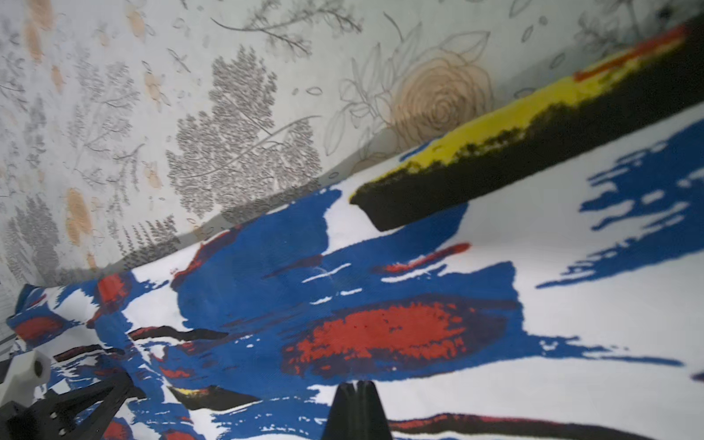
Q: Relative to the camera, is the spot at 303,166 nearer than the spot at 668,119?
A: nope
Q: What is the distance between the spot at 122,92 and the spot at 668,119, measured point to point?
A: I get 29.4 centimeters.
Q: Compute the norm of the vector from the spot at 599,385 to the spot at 303,166.
A: They're about 15.4 centimeters apart.
Q: camera to the spot at 656,6 distance pls
A: About 8.4 centimeters.
Q: The spot at 385,32 from the spot at 656,6, distance?
A: Around 8.2 centimeters, point to point.
Q: Please tell me the depth of the spot at 696,402 as seen from the camera.
A: Roughly 9.8 centimeters from the viewpoint.
Q: Which is the more faraway one, the spot at 122,92 or the spot at 385,32?
A: The spot at 122,92 is further.
